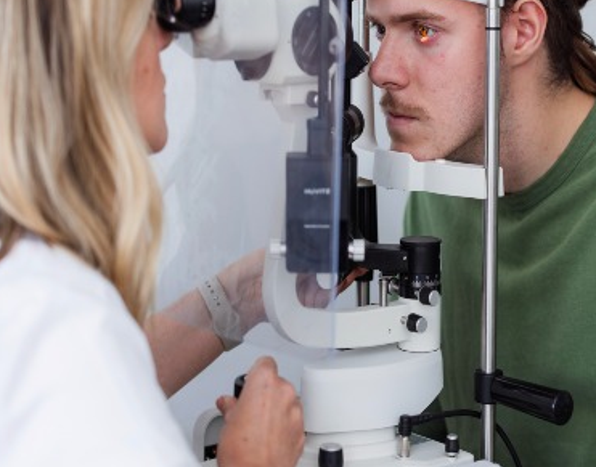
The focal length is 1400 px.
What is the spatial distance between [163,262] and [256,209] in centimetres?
10

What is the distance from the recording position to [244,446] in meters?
1.12

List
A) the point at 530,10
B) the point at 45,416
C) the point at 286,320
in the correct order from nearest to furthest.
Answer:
the point at 45,416, the point at 286,320, the point at 530,10

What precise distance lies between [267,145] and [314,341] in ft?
0.59

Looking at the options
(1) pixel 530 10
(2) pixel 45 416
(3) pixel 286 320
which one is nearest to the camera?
(2) pixel 45 416

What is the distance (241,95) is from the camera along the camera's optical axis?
120 cm

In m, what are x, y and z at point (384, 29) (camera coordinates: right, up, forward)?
(0.09, 0.21, 1.44)

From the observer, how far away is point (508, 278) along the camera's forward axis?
156 cm

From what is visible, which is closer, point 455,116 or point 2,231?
point 2,231

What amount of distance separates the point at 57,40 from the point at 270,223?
33cm

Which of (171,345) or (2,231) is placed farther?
(171,345)

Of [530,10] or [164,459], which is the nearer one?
[164,459]

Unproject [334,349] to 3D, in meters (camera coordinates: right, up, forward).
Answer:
(0.03, -0.10, 1.26)

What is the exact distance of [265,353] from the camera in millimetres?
1303

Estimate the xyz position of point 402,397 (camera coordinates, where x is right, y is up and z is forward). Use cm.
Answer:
(9, -15, 125)

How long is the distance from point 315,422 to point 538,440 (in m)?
0.37

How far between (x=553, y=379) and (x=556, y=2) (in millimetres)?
412

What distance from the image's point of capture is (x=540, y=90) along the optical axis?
5.00ft

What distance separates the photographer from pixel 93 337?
2.94ft

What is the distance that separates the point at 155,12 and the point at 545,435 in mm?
681

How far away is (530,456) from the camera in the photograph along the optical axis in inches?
59.7

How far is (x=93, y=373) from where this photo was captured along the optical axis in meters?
0.89

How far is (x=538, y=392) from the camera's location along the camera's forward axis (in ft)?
4.09
